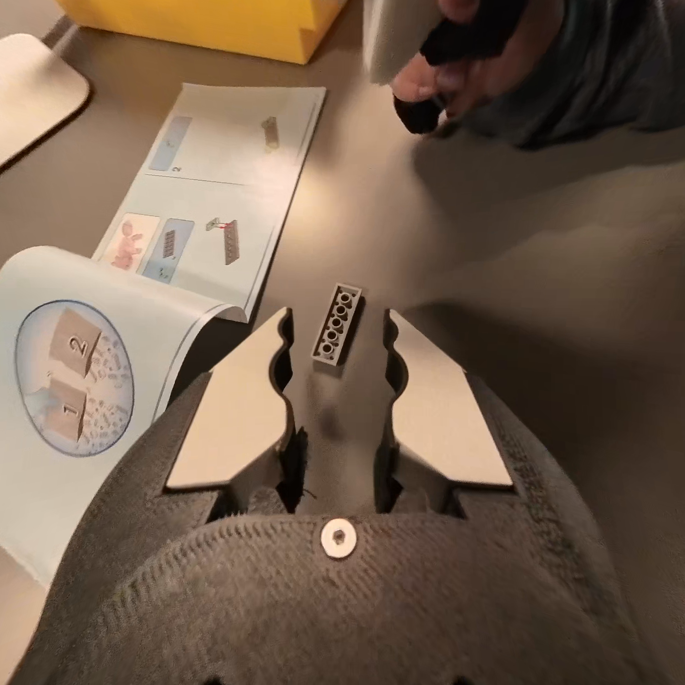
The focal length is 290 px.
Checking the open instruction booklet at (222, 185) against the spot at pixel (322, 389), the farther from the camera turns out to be the open instruction booklet at (222, 185).
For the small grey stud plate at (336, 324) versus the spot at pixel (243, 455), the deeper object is the small grey stud plate at (336, 324).
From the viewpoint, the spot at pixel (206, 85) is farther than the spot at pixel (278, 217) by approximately 5 cm.
